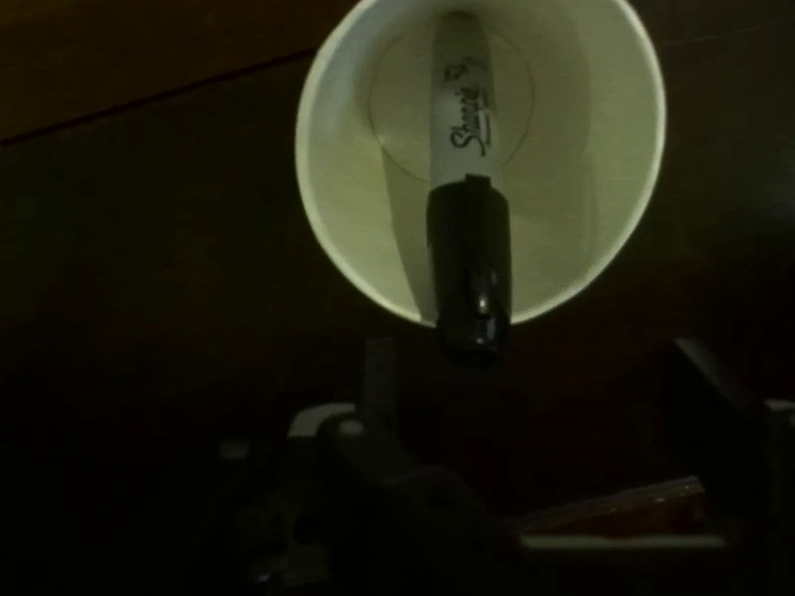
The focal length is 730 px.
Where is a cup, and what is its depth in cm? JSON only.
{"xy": [572, 51], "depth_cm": 20.5}
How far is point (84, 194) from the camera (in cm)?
28.9
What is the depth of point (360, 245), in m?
0.197
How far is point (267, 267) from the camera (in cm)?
30.0
